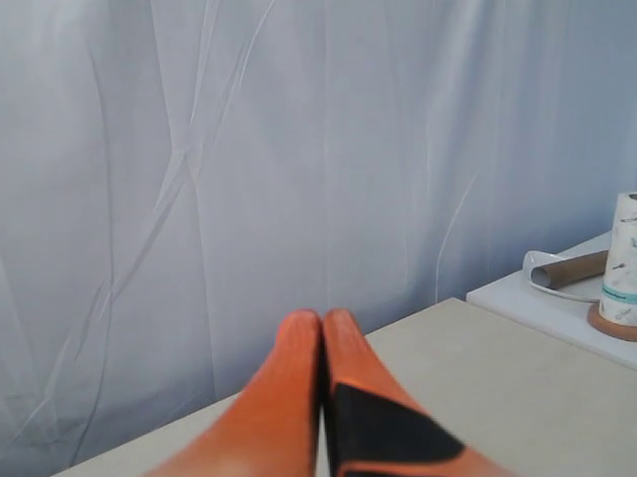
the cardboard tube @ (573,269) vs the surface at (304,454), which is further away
The cardboard tube @ (573,269)
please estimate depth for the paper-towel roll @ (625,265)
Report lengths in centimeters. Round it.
88cm
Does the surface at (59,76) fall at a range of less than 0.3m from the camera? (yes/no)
No
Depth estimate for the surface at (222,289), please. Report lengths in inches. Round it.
33in
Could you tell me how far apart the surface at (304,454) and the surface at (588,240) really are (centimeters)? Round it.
160cm
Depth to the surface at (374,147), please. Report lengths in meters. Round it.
0.92m
